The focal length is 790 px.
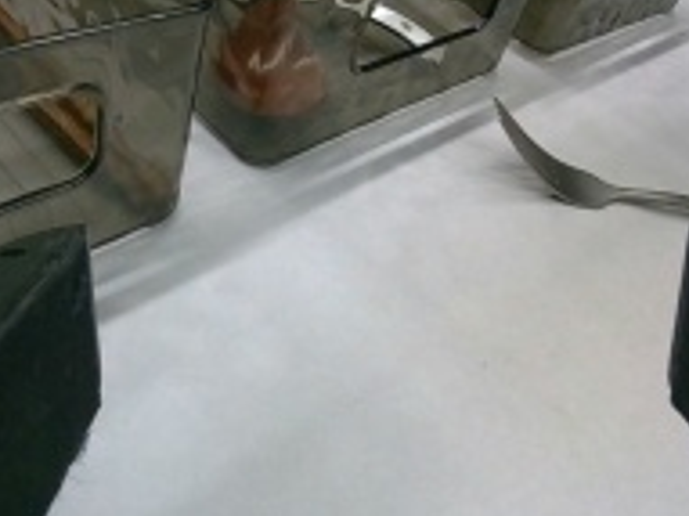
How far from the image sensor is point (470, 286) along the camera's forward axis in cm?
25.8

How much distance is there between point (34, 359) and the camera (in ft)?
0.260

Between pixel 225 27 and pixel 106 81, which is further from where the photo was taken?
pixel 225 27

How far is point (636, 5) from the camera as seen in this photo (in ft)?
1.340

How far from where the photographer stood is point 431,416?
0.219 meters

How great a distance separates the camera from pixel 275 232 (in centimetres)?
25.3

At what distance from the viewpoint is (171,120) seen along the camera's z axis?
213 millimetres

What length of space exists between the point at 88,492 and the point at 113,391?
2.8 centimetres

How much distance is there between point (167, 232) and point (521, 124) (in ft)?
0.546

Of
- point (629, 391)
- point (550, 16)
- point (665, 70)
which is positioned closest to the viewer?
point (629, 391)

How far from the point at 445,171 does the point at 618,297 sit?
7.7cm

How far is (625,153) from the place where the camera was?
0.338 metres

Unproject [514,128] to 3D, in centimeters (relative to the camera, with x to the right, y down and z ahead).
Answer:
(6.5, -5.1, 30.2)

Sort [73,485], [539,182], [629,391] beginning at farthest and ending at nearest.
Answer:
[539,182] > [629,391] > [73,485]

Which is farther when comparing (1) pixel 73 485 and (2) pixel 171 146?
(2) pixel 171 146

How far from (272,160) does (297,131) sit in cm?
1.3

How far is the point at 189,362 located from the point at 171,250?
0.135 ft

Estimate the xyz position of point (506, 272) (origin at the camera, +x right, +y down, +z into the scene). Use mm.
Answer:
(55, 5, 267)

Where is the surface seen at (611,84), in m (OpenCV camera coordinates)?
(0.129, -0.084, 0.378)

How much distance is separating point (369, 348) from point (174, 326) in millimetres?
56

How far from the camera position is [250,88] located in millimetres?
252

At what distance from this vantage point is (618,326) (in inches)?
10.30

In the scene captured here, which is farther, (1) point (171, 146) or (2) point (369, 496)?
(1) point (171, 146)
